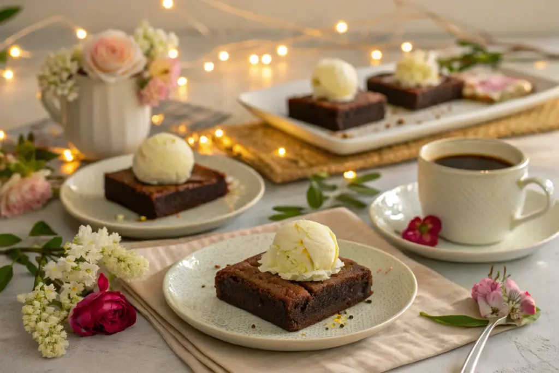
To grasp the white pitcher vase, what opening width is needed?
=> 4.2 in
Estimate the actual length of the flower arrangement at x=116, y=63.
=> That's around 5.2 in.
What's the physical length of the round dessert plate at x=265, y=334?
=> Looks like 7.1 in.
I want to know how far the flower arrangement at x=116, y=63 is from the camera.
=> 43.8 in, roughly.
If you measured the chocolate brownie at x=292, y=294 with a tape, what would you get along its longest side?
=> Estimated 4.4 in.
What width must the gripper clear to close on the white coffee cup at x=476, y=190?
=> 4.3 in
